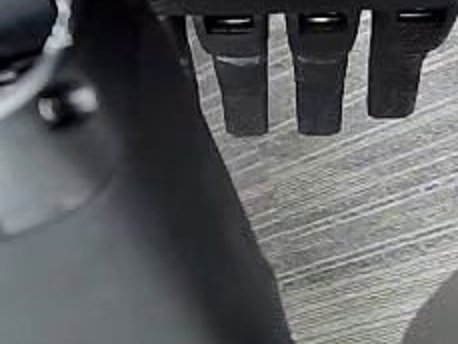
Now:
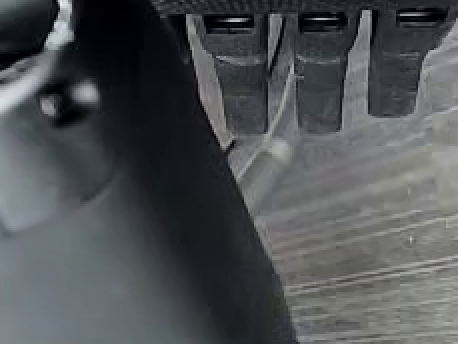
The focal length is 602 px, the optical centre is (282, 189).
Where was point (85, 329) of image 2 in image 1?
on the gripper
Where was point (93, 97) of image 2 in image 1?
on the gripper
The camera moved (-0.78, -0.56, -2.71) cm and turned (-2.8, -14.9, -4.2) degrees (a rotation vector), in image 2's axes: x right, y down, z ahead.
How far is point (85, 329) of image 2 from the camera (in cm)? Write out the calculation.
Match in image 1: it moves with the camera, so can't triangulate
Estimated depth ≈ 5.9 cm
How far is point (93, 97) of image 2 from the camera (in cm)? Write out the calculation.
Match in image 1: it moves with the camera, so can't triangulate
Estimated depth ≈ 5.3 cm
